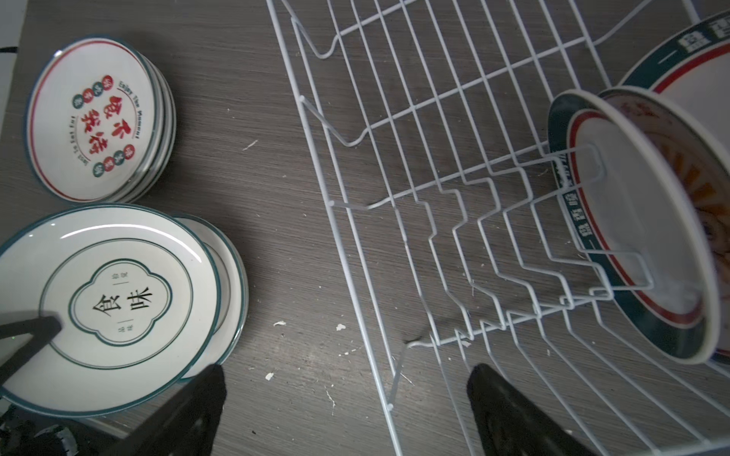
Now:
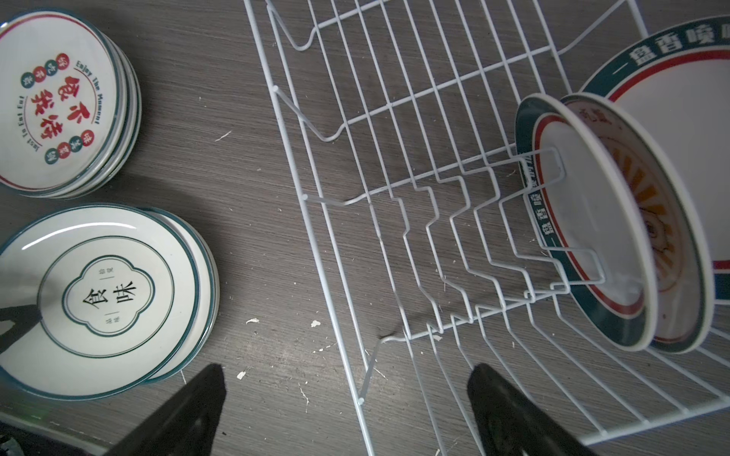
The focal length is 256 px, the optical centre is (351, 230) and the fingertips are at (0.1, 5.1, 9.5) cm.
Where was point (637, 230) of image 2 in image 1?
[692, 230]
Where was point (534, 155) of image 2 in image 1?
[569, 153]
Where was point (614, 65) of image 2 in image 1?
[660, 54]
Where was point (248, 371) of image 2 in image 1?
[276, 372]
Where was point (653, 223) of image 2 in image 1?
[710, 224]
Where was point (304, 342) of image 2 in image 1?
[329, 346]
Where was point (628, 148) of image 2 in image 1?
[679, 143]
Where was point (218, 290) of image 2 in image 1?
[247, 293]
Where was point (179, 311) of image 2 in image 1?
[198, 318]
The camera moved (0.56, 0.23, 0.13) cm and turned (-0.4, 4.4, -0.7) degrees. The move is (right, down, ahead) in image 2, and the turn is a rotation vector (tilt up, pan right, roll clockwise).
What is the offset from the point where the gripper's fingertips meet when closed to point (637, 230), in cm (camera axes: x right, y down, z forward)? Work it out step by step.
Match in image 1: (692, 230)
Lens distortion: small
With the camera's turn undone = (692, 230) rotated by (0.4, -4.4, 0.7) degrees = (642, 232)
Shift in x = 642 - 637 = 5 px, too small to triangulate
Estimated depth ≈ 12.3 cm
Right of the camera = (x - centre x) · depth / focal length = (637 - 351) · 12.3 / 256 = 13.7 cm
Down from the camera = (y - centre y) · depth / focal length = (230 - 230) · 12.3 / 256 = 0.0 cm
Offset = (right, down, depth) - fingertips = (13.7, 0.0, 12.3) - (0.1, 5.1, 9.5) = (13.6, -5.1, 2.8) cm
Between the fingers? no
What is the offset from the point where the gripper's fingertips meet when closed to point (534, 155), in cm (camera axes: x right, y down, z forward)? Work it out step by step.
Match in image 1: (569, 153)
Lens distortion: small
With the camera's turn undone = (569, 153) rotated by (0.4, -4.4, 0.7) degrees = (538, 158)
Shift in x = 538 - 534 = 4 px, too small to triangulate
Estimated depth ≈ 22.7 cm
Right of the camera ≈ 16.3 cm
Down from the camera ≈ -6.2 cm
Offset = (right, down, depth) - fingertips = (16.3, -6.2, 22.7) - (0.1, 5.1, 9.5) = (16.2, -11.3, 13.2) cm
Between the fingers? no
